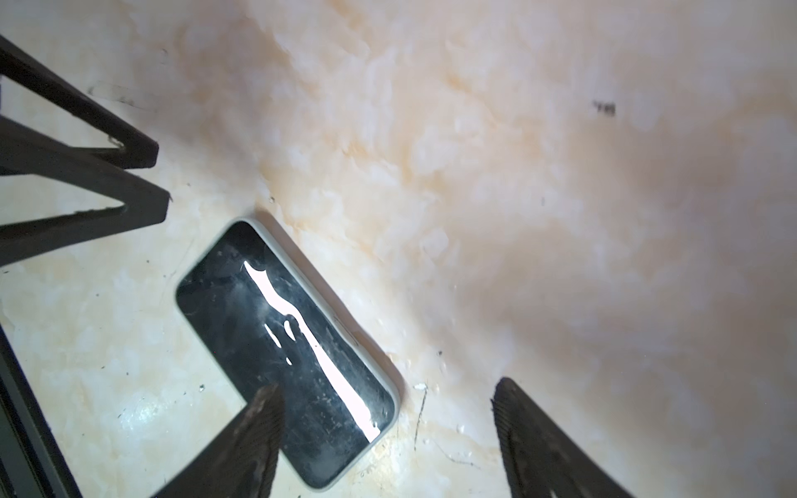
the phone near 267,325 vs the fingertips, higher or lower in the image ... higher
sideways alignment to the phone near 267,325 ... 3 in to the left
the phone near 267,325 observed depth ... 7 in
